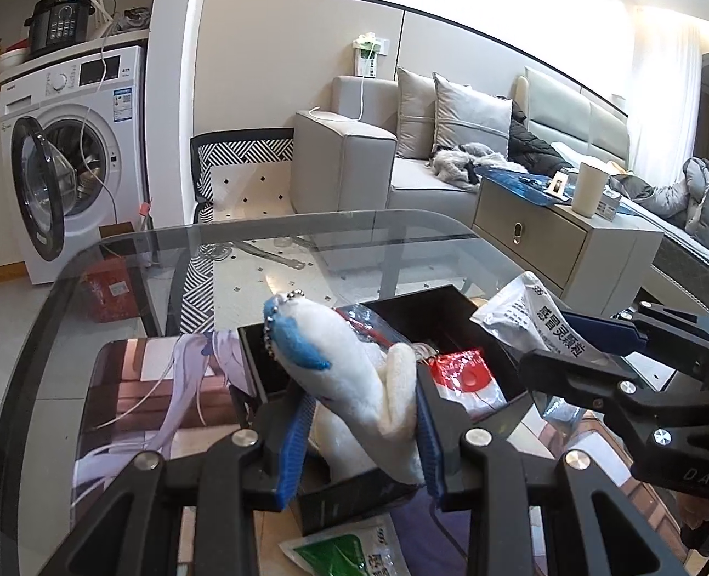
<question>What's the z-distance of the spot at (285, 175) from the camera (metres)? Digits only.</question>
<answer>1.698</answer>
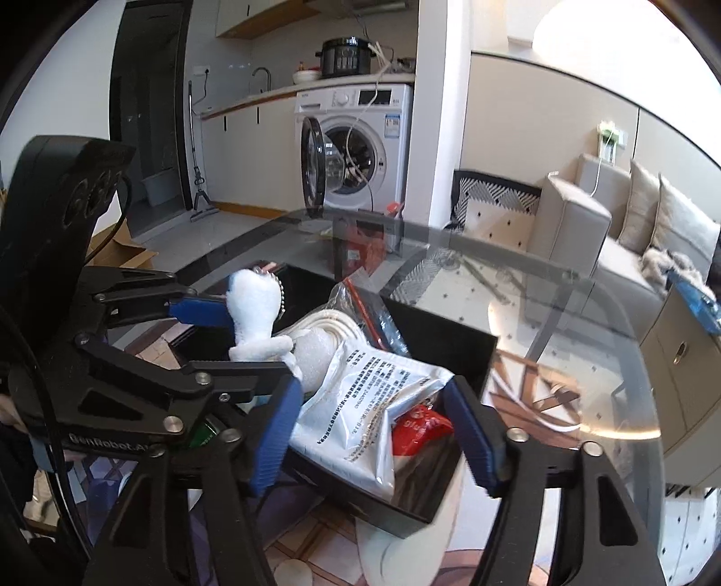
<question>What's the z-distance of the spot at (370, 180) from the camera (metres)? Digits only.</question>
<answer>1.178</answer>
